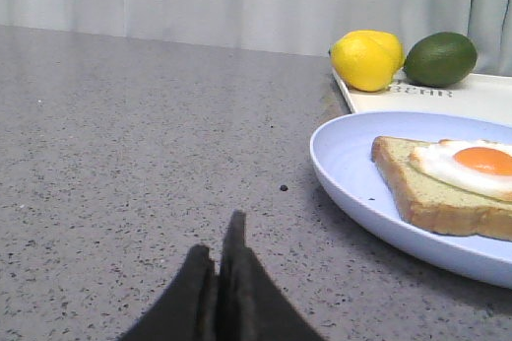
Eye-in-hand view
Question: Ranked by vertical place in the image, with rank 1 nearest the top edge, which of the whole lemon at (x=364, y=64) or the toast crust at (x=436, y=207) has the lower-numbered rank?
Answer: the whole lemon

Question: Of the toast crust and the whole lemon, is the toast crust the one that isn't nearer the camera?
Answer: no

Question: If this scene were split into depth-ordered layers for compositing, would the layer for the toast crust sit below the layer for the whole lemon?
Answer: no

